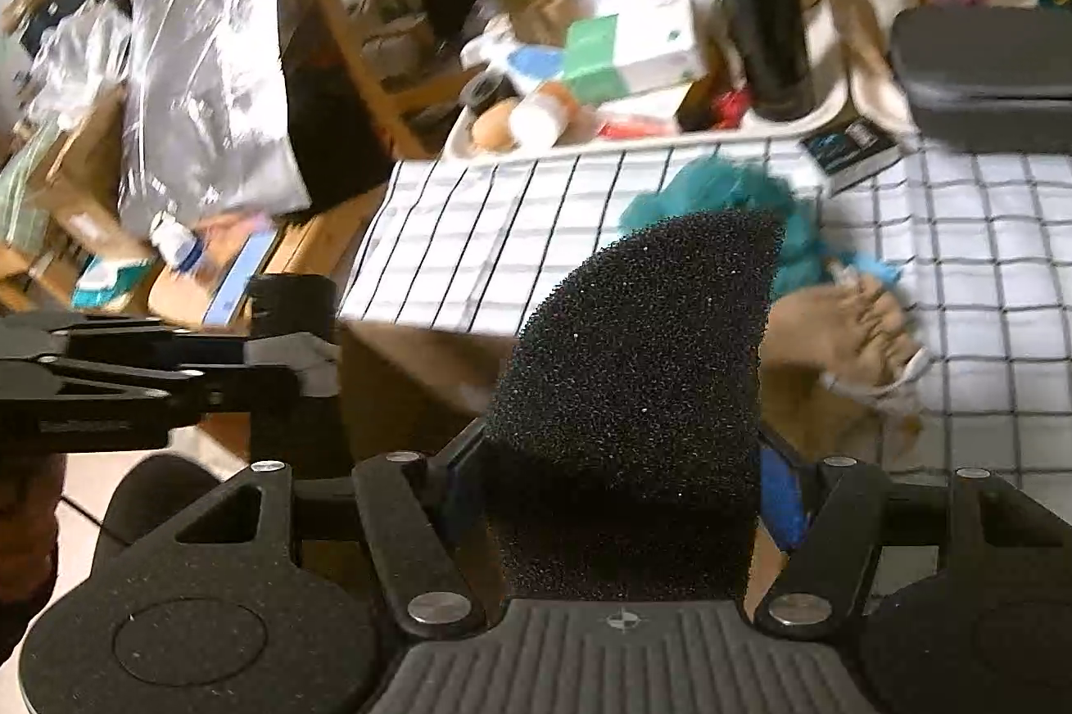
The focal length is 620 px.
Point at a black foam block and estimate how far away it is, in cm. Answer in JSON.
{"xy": [623, 413], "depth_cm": 10.6}
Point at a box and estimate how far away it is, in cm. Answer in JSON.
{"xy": [646, 47], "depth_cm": 53.0}
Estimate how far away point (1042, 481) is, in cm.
29.5
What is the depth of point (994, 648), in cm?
4.4
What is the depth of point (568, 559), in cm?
10.7
